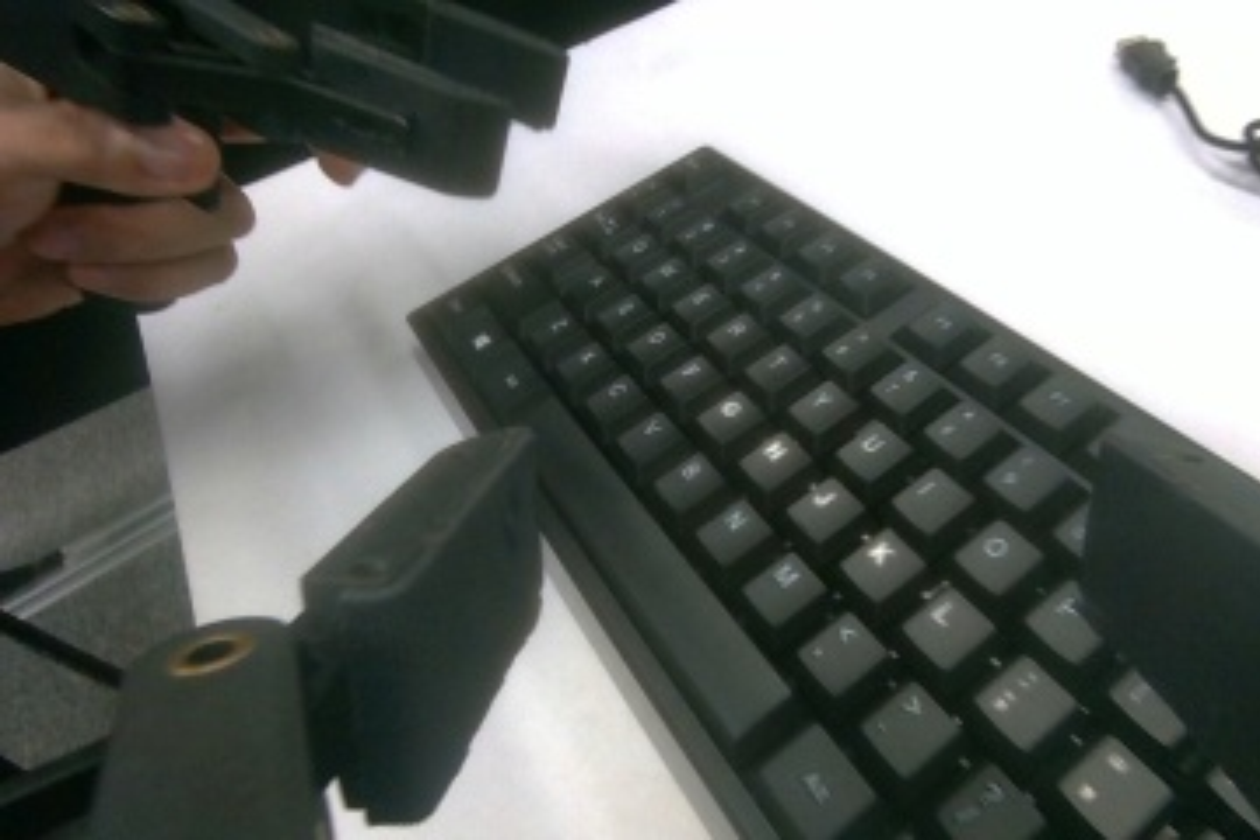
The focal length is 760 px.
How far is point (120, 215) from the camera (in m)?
0.21
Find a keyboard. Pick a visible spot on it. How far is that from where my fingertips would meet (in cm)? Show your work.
Where the fingertips would meet: at (800, 464), depth ~ 11.2 cm
Keyboard: at (820, 446), depth ~ 18.5 cm
Ahead = object depth - fingertip depth = 18.5 - 11.2 = 7.3 cm
Right of the fingertips ~ 1.1 cm
Down from the fingertips ~ 0.0 cm
Total distance = sqrt(ahead**2 + right**2 + down**2) = sqrt(7.3**2 + 1.1**2 + 0.0**2) = 7.4 cm
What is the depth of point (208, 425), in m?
0.26
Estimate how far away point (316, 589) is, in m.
0.07
